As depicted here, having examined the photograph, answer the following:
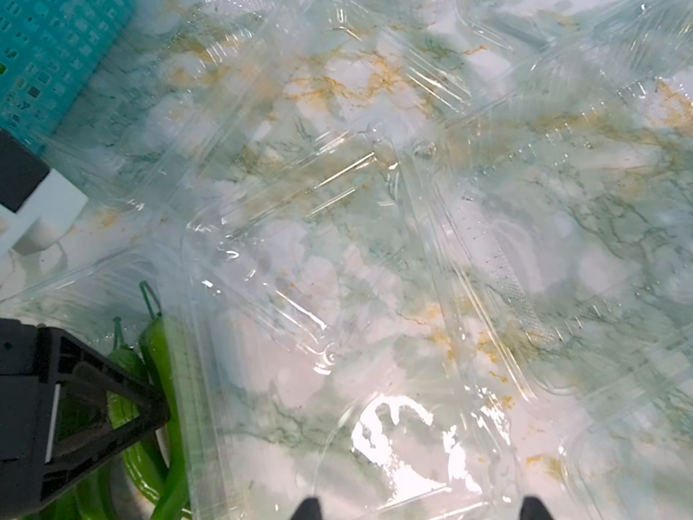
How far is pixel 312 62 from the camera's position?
33.1cm

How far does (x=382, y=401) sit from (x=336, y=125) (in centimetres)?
16.4

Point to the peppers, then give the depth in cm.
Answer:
(144, 475), 26.7 cm

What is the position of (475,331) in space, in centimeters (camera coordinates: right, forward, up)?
(7.2, 25.3, -3.6)

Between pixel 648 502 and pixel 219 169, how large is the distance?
0.300m

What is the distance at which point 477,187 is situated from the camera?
0.901 feet

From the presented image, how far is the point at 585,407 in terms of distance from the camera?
0.229 metres

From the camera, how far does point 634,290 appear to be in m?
0.237

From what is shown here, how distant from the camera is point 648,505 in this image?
0.210m

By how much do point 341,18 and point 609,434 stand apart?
0.970ft

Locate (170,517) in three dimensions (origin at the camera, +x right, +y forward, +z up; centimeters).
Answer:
(-9.0, 26.4, -12.6)

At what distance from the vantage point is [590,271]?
0.805 ft

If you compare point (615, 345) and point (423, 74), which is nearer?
point (615, 345)

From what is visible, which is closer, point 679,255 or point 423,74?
point 679,255

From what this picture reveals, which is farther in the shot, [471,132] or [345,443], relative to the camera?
[471,132]

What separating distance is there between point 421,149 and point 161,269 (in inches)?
6.98

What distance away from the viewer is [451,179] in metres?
0.280

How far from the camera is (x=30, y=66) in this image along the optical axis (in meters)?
0.330

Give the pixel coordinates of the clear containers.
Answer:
(621,169)
